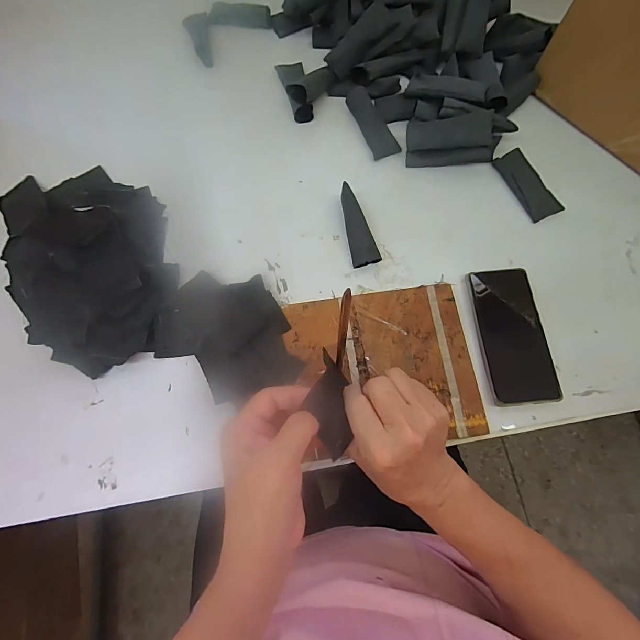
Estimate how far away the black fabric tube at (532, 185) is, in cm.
45.5
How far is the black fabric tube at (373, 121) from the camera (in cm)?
48.0
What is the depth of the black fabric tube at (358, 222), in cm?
43.0
